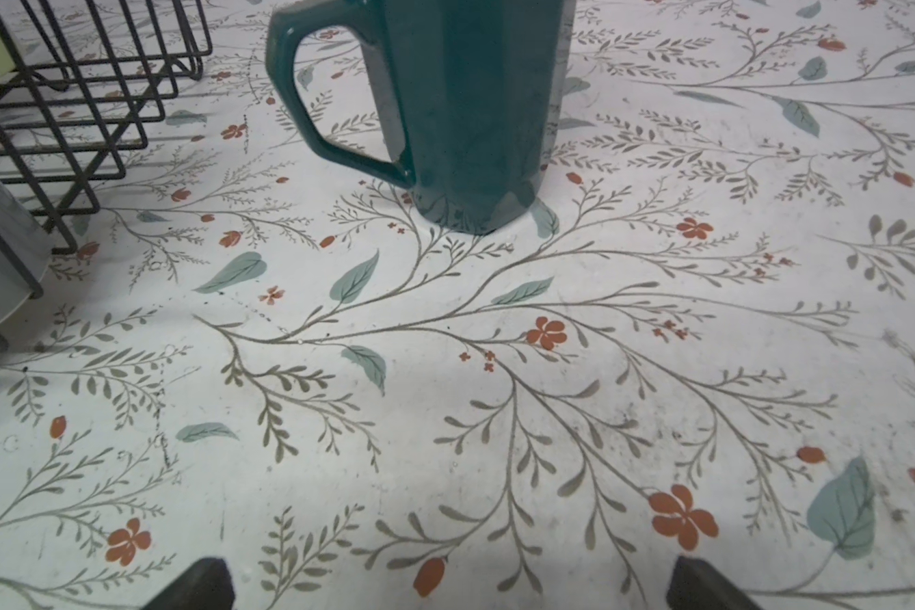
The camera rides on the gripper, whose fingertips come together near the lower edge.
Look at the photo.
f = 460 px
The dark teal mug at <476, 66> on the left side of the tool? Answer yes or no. No
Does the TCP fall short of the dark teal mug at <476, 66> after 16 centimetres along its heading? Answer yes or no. No
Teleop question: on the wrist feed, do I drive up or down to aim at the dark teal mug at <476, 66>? Up
